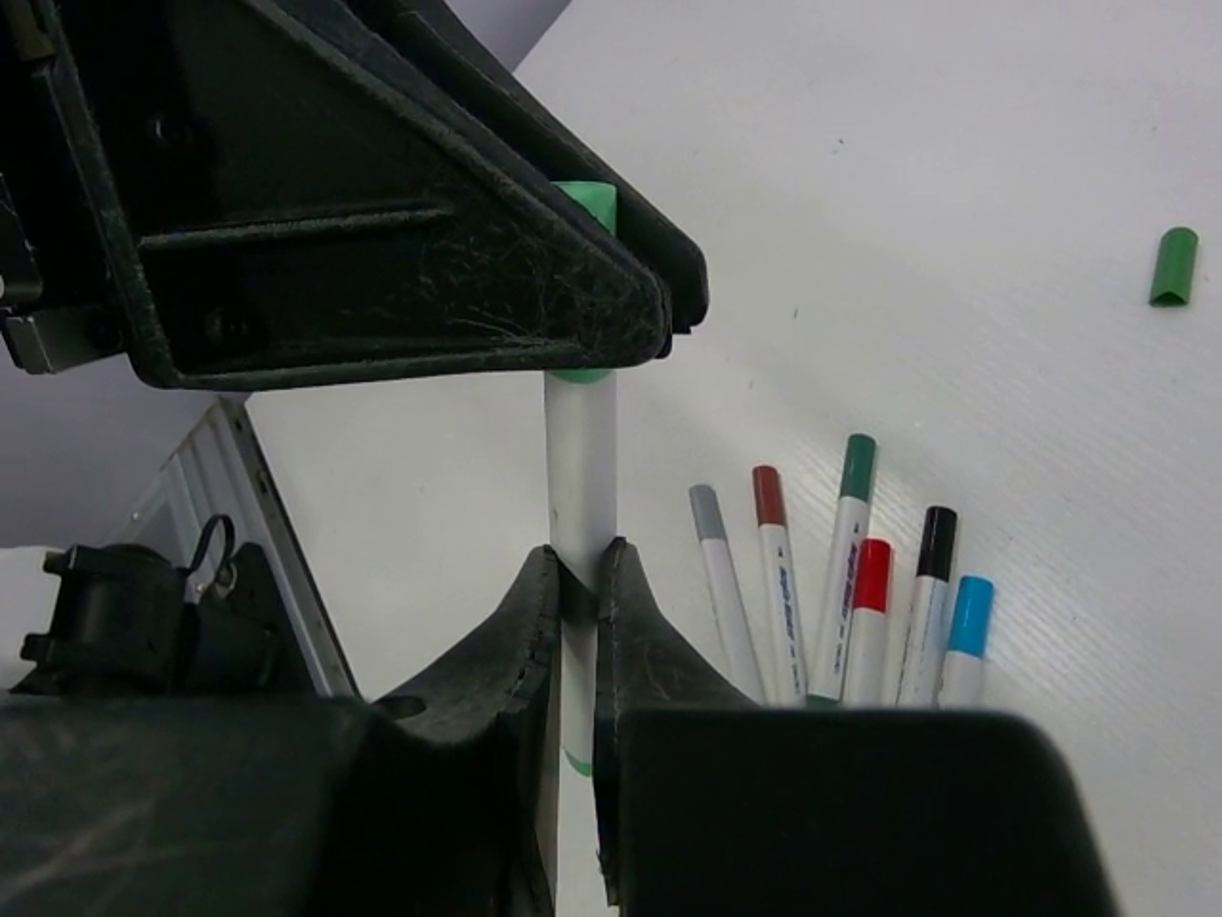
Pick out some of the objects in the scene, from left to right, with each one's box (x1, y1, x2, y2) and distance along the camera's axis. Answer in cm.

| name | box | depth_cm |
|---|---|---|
| green marker cap | [552, 181, 617, 384] | 11.5 |
| gray marker | [689, 485, 766, 703] | 35.0 |
| red marker | [752, 466, 808, 707] | 33.2 |
| green marker cap | [840, 434, 876, 502] | 33.0 |
| red marker | [842, 539, 892, 707] | 30.3 |
| blue marker | [938, 575, 995, 707] | 27.9 |
| green marker cap | [1149, 227, 1199, 306] | 28.7 |

